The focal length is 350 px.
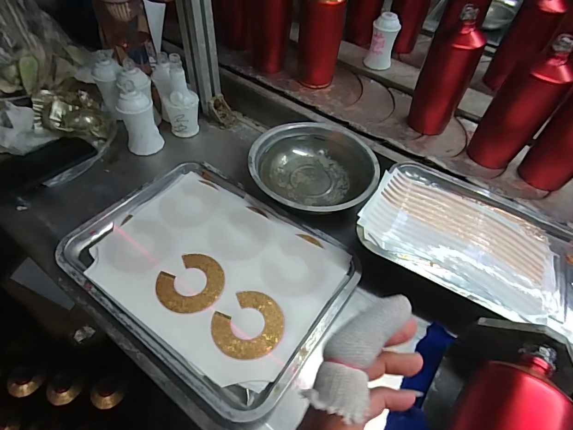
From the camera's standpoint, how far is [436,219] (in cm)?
48.6

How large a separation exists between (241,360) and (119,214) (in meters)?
0.278

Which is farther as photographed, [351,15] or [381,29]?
[351,15]

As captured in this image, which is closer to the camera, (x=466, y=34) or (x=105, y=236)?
(x=105, y=236)

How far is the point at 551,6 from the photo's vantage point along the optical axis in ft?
2.177

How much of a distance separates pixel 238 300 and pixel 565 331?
38.8cm

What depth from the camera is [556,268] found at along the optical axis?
459 mm

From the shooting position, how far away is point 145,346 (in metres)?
0.386

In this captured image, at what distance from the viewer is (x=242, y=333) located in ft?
1.342

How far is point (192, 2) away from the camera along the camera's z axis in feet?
1.745

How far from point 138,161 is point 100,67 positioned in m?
0.179

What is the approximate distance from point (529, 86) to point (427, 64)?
0.160 m

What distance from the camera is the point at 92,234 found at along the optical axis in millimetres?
478

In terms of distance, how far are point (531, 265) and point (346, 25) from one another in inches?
27.86

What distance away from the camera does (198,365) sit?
1.251 ft

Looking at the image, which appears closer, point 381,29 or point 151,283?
point 151,283

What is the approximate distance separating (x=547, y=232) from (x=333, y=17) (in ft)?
1.687

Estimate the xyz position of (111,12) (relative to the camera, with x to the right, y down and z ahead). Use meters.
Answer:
(-0.301, -0.349, 0.598)

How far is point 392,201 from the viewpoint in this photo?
0.488 m

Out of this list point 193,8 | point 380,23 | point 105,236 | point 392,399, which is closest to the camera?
point 392,399

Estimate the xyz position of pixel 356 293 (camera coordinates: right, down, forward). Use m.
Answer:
(0.095, 0.106, 0.471)

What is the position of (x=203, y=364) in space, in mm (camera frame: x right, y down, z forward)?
(-91, 164, 383)

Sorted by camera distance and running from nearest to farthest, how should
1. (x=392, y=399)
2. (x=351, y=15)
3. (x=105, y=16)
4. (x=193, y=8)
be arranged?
(x=392, y=399) → (x=193, y=8) → (x=105, y=16) → (x=351, y=15)
